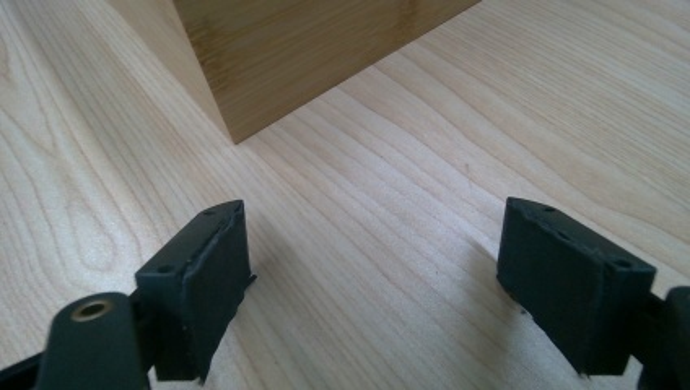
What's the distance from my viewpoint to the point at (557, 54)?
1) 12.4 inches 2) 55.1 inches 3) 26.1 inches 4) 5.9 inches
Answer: 4)
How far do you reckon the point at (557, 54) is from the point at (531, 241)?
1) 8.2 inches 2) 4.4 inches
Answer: 2)
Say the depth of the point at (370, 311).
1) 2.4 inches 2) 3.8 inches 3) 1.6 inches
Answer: 2)
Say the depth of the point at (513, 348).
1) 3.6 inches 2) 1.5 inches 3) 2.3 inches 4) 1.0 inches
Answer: 1)
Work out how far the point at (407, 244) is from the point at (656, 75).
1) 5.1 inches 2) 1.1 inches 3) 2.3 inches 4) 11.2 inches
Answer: 1)
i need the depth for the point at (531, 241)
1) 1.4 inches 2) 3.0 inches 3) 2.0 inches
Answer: 2)
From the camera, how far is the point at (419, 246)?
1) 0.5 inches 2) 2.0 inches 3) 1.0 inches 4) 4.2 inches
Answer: 4)
